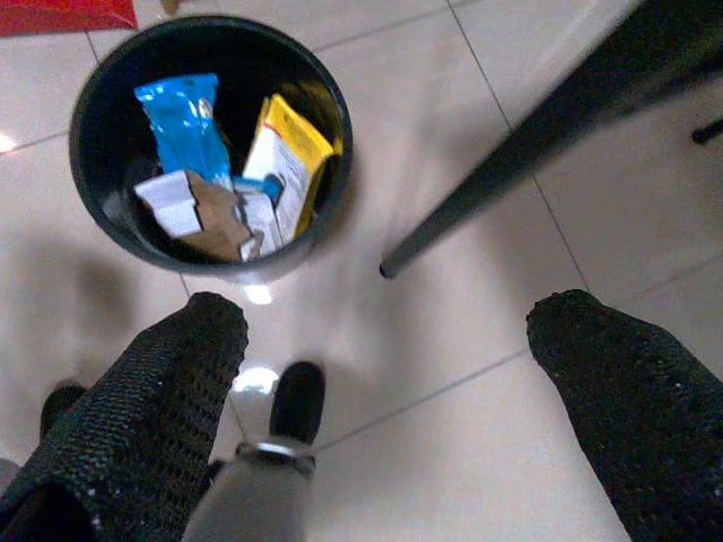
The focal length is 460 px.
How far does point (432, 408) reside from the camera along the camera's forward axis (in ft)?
2.123

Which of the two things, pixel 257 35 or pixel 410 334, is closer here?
pixel 257 35

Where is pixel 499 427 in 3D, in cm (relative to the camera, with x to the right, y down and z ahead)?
(20.2, 23.1, 65.3)

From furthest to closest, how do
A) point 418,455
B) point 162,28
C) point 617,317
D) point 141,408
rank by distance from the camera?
point 418,455 > point 162,28 > point 617,317 > point 141,408

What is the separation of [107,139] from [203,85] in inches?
4.62

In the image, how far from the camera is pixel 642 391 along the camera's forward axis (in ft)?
0.228

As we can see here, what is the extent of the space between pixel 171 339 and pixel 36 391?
0.656 m

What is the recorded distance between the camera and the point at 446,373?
25.84 inches

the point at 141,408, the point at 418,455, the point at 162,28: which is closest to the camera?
the point at 141,408

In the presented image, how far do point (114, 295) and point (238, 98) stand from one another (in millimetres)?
307

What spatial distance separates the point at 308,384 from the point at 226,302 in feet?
1.782

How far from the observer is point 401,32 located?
72.4cm

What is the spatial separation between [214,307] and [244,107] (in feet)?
1.768

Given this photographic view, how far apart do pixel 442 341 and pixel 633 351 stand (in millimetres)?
601

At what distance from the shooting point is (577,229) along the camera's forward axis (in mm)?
721

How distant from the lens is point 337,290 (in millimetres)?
656

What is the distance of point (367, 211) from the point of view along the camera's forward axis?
0.675m

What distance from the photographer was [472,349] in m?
0.665

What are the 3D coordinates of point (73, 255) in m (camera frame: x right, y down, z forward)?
(-0.381, -0.013, 0.618)

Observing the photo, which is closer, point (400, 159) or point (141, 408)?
point (141, 408)

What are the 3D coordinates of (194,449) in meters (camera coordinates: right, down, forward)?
(-0.027, 0.030, 0.075)

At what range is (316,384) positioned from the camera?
62.2 cm
